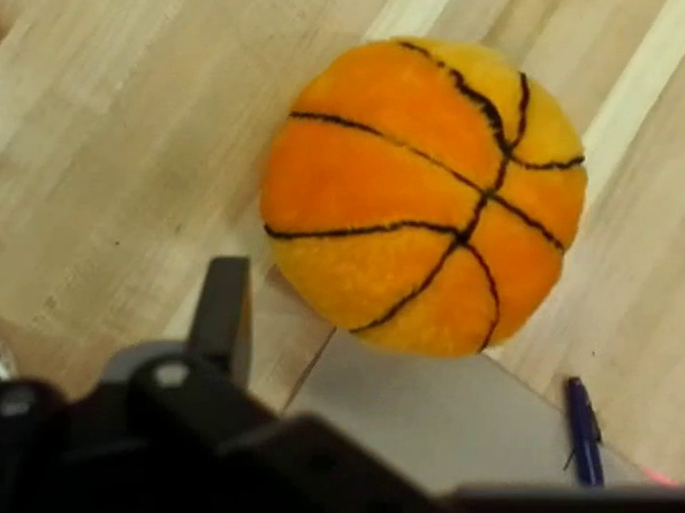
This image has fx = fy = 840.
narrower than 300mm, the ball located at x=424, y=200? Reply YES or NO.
YES.
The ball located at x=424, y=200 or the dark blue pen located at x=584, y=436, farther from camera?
The dark blue pen.
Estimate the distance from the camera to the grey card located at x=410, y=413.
421mm.
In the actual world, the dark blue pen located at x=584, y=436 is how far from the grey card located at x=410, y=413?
96mm.
